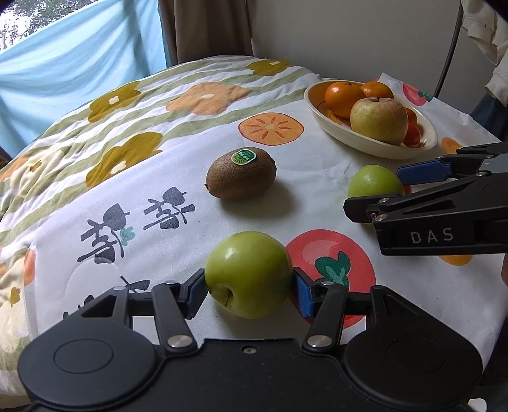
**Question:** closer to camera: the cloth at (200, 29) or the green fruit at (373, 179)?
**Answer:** the green fruit

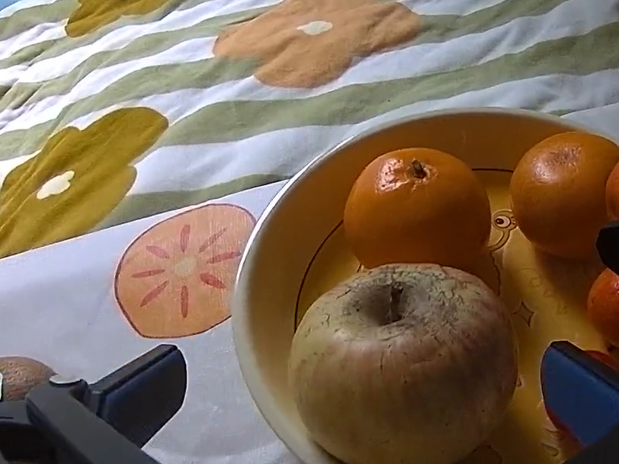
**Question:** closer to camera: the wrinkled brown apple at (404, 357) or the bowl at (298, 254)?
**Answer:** the wrinkled brown apple

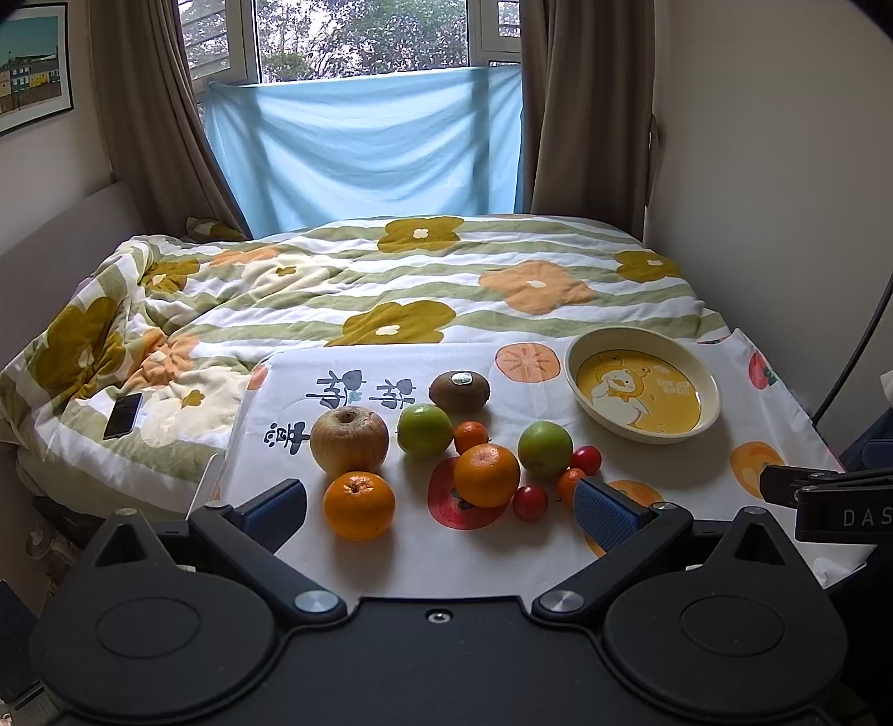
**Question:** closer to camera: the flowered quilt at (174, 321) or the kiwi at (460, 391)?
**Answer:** the kiwi

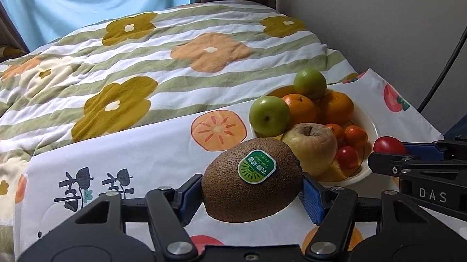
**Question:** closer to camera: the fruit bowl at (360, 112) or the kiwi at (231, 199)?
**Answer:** the kiwi

